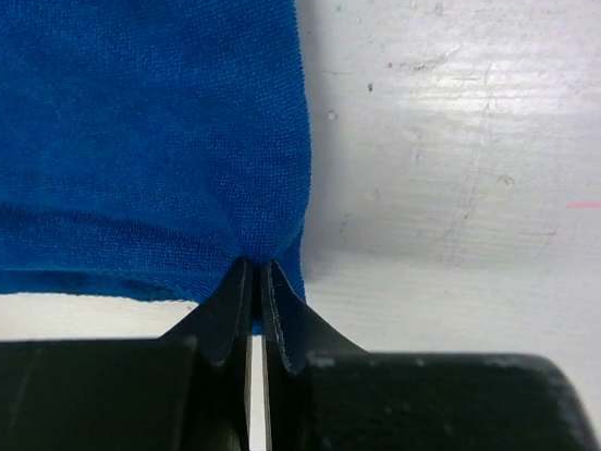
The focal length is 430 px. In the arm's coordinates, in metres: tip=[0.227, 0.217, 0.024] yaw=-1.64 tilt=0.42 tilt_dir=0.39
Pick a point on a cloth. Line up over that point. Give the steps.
Cloth: at (100, 112)
Spot straight below the gripper: (266, 242)
Error right in the picture ≈ -0.052 m
Error up in the picture ≈ 0.052 m
Picture right, in the arm's axes = (cos(yaw), sin(yaw)) = (cos(-1.64), sin(-1.64)) = (-0.069, -0.998)
Picture up, in the arm's axes = (-sin(yaw), cos(yaw)) = (0.998, -0.069)
Move = error right * picture right + error up * picture up = -0.052 * (-0.069, -0.998) + 0.052 * (0.998, -0.069) = (0.055, 0.048) m
New position = tip + move = (0.227, 0.217) + (0.055, 0.048) = (0.282, 0.265) m
Length of the move = sqrt(0.055^2 + 0.048^2) = 0.073 m
Lined up before moving (within 0.02 m)? 0.073 >= 0.02, so no
